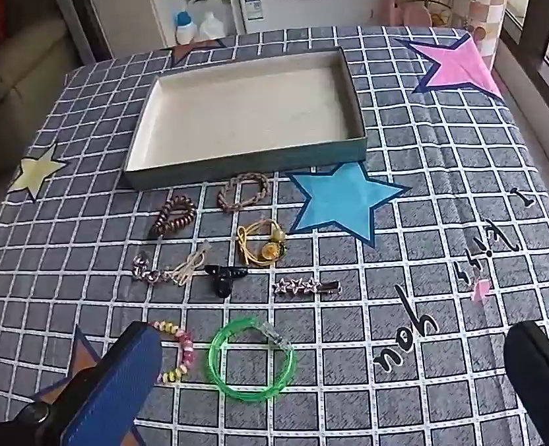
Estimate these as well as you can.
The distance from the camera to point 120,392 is 9 cm.
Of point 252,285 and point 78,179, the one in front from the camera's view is point 252,285.
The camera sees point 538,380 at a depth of 7 cm.
